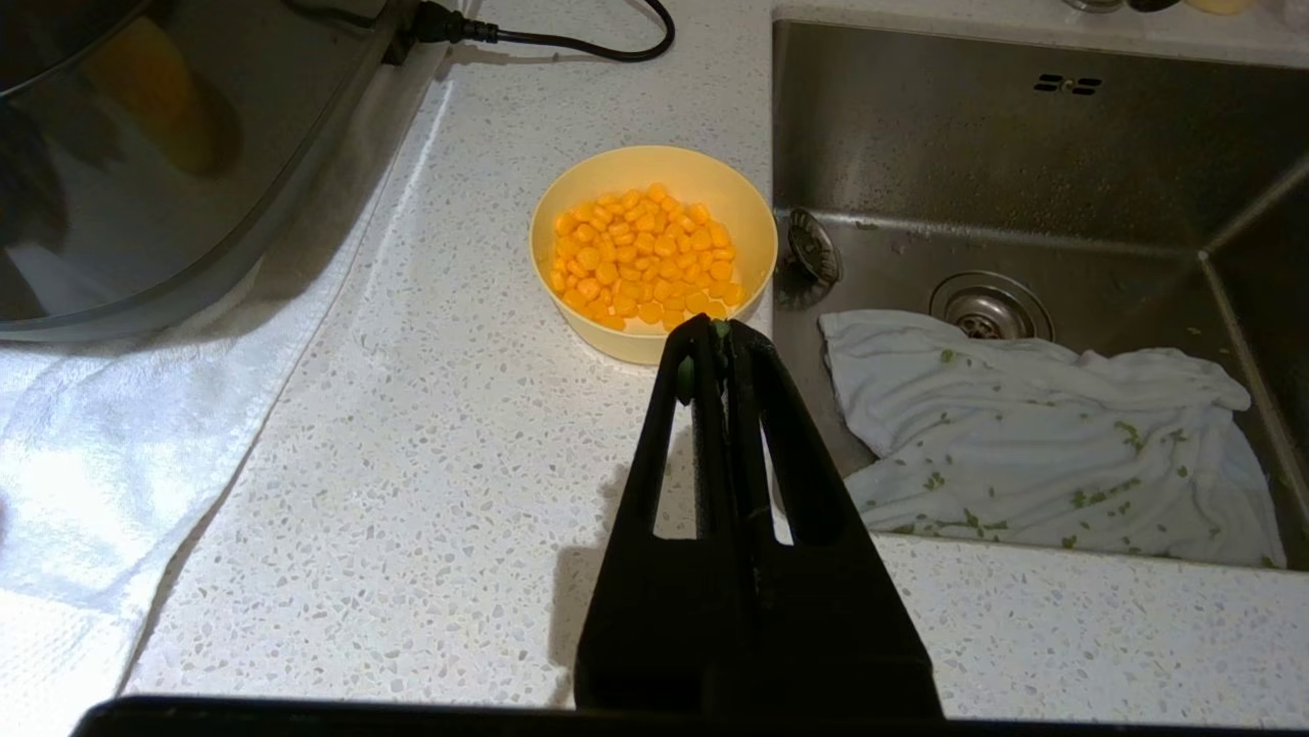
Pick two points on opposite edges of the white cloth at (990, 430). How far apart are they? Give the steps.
Actual span ≈ 36.2 cm
Edges: (845, 416), (1254, 456)
Span in pixels = sqrt((1254 - 845)^2 + (456 - 416)^2) = 411 px
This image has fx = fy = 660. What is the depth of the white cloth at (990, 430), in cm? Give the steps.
Depth = focal length * actual span / span in pixels = 660 * 36.2 / 411 = 58.1 cm
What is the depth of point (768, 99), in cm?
44.8
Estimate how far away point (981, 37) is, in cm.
49.9
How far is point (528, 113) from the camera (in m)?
0.448
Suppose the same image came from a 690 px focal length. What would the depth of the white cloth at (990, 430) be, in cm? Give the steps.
Depth = focal length * actual span / span in pixels = 690 * 36.2 / 411 = 60.8 cm
